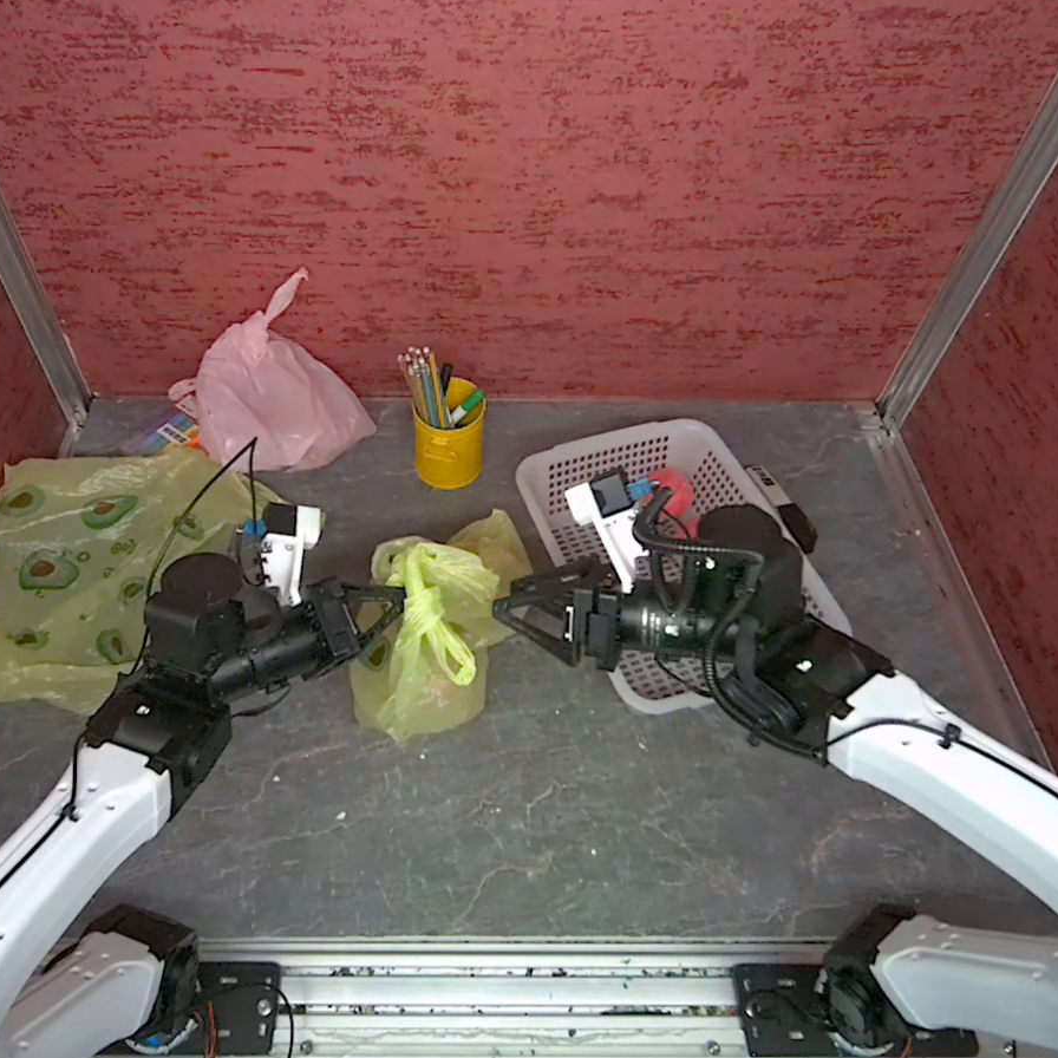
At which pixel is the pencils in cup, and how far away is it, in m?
(429, 381), 1.040 m
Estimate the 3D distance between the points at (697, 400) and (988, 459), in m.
0.369
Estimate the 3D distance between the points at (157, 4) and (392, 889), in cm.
89.8
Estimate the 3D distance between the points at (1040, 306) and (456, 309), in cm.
68.6
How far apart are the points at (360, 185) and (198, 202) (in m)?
0.196
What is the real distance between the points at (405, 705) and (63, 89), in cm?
73.9
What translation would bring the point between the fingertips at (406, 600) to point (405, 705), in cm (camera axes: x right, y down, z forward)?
-0.2, 9.8, 1.9
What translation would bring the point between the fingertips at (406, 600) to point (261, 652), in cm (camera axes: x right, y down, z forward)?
-10.8, 2.8, -9.3
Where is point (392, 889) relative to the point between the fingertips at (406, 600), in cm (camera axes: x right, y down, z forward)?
-1.7, 28.9, 6.8
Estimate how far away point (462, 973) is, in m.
0.789
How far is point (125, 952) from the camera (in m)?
0.635
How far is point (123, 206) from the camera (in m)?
1.023
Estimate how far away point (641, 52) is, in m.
0.876
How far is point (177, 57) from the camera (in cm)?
88.3
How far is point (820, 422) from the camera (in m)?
1.217
